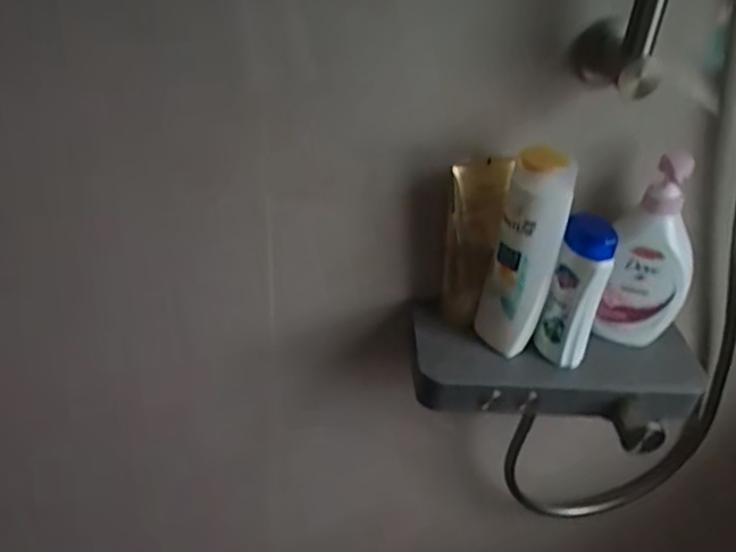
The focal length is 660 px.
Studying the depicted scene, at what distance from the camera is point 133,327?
1005 mm

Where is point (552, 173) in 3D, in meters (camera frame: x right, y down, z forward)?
(0.160, -0.089, 0.571)

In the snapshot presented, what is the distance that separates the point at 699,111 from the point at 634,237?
5.23 inches

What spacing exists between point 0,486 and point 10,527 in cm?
4.0

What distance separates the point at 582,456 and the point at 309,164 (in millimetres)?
549

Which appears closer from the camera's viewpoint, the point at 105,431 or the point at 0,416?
the point at 0,416

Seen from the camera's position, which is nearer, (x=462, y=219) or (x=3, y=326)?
(x=3, y=326)

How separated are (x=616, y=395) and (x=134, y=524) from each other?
959mm

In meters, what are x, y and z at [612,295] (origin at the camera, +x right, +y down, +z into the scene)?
(0.255, 0.021, 0.685)

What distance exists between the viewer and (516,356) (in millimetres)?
687

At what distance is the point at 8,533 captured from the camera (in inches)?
17.08

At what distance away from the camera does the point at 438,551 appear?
134.3 centimetres

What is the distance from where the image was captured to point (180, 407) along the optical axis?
1.141m

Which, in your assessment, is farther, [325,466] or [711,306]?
[325,466]

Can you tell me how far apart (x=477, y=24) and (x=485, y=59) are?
6.8cm

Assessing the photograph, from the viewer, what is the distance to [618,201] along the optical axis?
2.217ft

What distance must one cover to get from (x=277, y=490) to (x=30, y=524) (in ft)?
2.834

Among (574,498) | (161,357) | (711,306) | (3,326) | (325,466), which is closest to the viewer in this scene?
(3,326)

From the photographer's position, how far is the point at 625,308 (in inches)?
27.13

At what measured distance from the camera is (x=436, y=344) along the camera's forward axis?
2.345ft

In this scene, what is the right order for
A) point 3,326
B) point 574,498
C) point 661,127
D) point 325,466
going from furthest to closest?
point 325,466 > point 574,498 > point 661,127 > point 3,326

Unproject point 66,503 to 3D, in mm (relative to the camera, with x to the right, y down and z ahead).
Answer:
(-539, 407, 1176)

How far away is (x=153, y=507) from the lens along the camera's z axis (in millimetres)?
1228
